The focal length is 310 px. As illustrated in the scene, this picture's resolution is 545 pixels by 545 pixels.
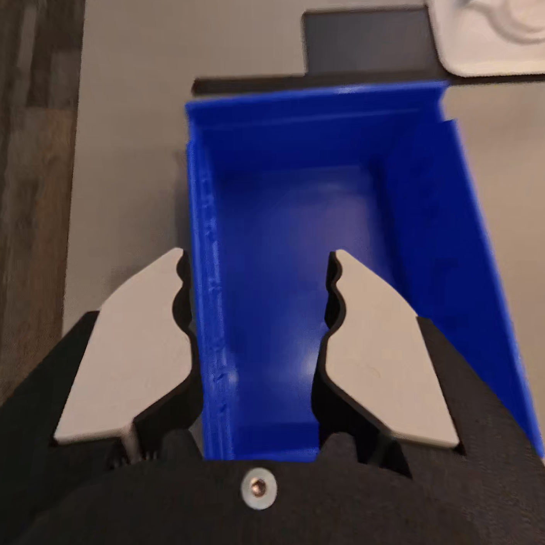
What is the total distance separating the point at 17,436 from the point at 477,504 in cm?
8.3

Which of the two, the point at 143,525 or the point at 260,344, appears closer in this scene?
the point at 143,525

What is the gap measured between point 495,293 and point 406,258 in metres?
0.106

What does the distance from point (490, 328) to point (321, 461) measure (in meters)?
0.230

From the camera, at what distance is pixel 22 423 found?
6.0 cm

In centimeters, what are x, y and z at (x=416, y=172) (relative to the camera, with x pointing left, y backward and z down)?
(-13.7, -30.1, -9.5)

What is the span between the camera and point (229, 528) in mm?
45

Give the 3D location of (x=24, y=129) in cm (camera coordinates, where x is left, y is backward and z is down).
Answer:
(93.6, -113.9, -54.0)

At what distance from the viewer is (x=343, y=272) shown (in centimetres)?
11.2

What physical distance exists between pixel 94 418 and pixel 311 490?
0.044 m

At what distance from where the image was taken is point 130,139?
34.7 centimetres

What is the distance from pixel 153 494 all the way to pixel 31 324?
4.058 ft

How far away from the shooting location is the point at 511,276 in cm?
33.1

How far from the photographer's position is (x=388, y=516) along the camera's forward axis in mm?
48

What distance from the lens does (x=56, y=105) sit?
3.816 ft

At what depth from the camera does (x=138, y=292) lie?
0.097 metres

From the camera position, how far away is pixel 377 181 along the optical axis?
13.67 inches

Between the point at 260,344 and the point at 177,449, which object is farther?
the point at 260,344

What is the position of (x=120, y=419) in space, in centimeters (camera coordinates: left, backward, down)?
(3.1, -6.2, 3.0)

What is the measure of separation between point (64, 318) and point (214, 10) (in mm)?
408
